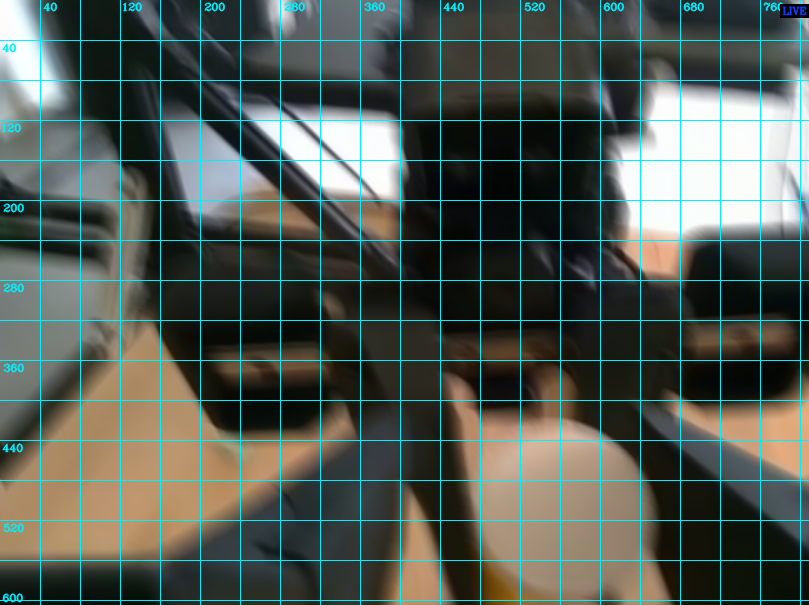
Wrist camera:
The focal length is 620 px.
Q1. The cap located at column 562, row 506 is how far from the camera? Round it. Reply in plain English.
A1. In this image, the depth of the cap located at column 562, row 506 is roughly 9 cm.

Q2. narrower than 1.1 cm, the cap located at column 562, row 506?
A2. nope

